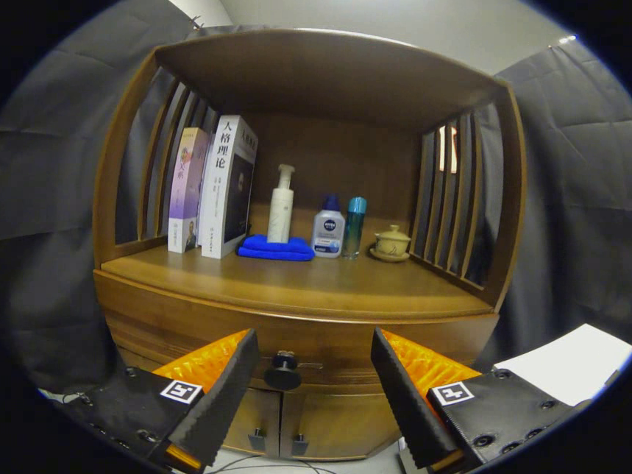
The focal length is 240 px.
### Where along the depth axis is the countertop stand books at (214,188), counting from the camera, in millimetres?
350 millimetres, roughly.

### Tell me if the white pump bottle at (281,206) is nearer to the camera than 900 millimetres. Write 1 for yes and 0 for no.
1

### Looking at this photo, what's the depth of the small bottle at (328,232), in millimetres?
The depth is 468 millimetres.

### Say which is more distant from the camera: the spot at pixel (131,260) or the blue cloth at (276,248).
Probably the blue cloth at (276,248).

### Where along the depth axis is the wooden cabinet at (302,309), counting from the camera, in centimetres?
Its depth is about 23.5 centimetres.

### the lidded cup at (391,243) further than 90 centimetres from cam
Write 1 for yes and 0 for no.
0

